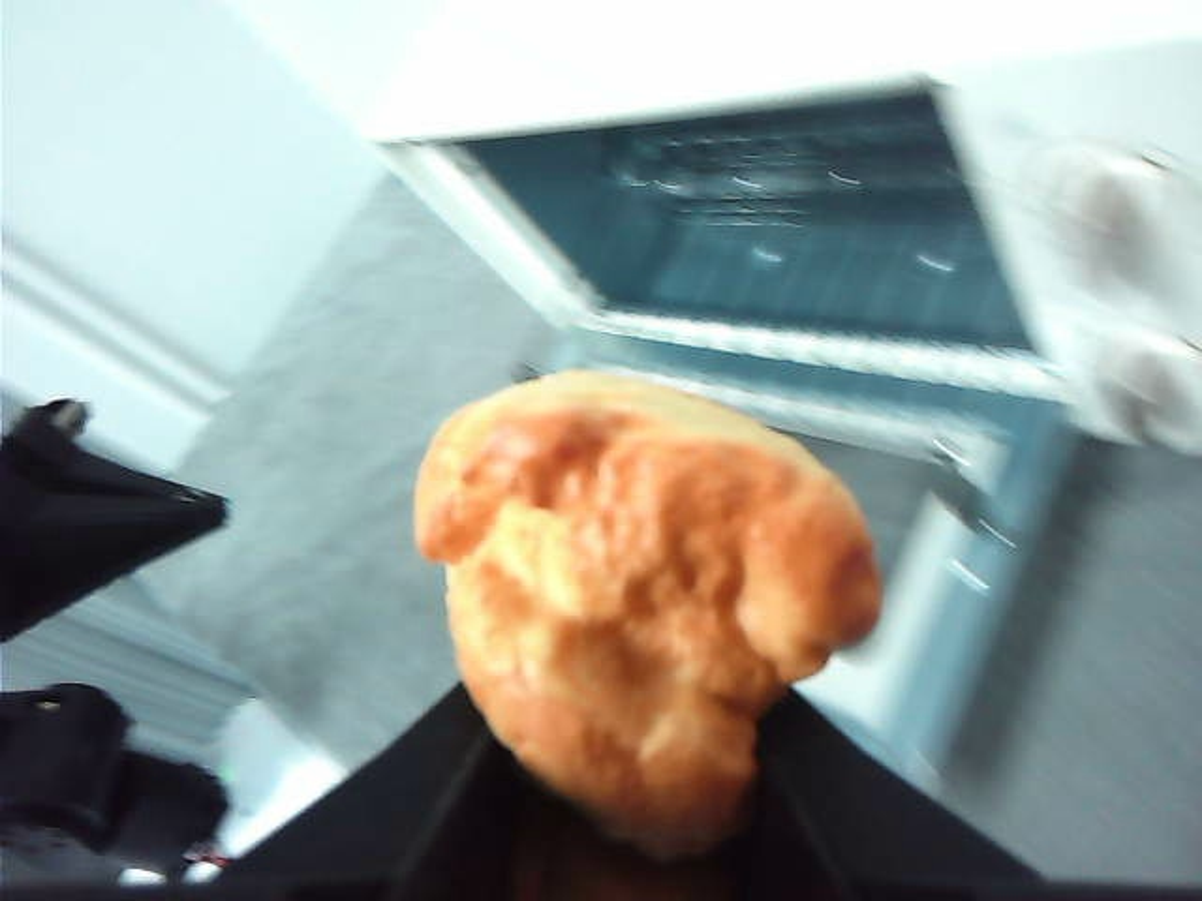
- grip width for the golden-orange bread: 44 millimetres.
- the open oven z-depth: 479 millimetres.
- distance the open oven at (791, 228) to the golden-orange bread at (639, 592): 434 millimetres.
